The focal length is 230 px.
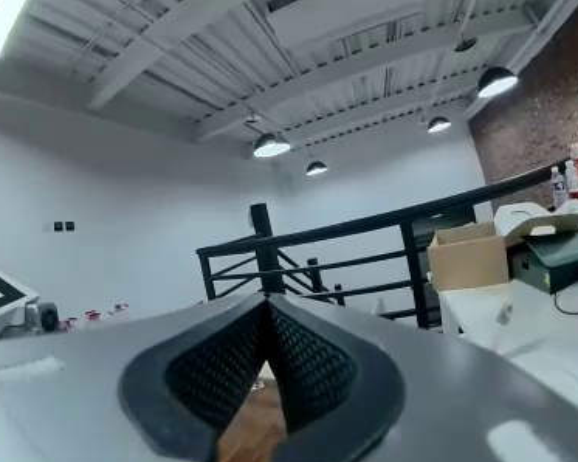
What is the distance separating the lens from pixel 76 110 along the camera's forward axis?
1.728 meters

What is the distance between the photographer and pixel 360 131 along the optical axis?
18.098 feet

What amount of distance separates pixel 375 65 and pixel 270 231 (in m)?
2.447

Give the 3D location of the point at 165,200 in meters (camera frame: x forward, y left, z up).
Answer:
(2.940, 1.683, 0.361)

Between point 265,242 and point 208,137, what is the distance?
9.105ft

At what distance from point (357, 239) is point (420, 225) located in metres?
1.764

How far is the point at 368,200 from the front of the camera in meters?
5.778

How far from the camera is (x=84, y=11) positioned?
0.938 meters

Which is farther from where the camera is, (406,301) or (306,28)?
(406,301)

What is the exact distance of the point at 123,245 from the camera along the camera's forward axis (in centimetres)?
234.0

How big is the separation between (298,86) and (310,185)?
3.487 meters

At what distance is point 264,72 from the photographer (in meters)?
2.547

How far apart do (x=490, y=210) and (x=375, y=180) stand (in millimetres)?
3148

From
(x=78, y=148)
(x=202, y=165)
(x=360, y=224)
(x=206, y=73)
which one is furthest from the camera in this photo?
(x=202, y=165)

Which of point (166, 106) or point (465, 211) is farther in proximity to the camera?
point (465, 211)

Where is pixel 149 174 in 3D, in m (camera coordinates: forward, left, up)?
(2.700, 1.819, 0.675)

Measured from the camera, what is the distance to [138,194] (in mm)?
2559

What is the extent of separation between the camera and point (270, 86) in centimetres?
289.7

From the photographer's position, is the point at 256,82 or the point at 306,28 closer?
the point at 306,28

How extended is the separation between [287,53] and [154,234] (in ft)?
9.181

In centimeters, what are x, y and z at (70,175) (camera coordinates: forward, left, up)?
(177.1, 219.3, 43.8)

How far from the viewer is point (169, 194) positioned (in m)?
3.013

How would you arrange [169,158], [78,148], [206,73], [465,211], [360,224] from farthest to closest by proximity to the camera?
[465,211] → [169,158] → [206,73] → [78,148] → [360,224]
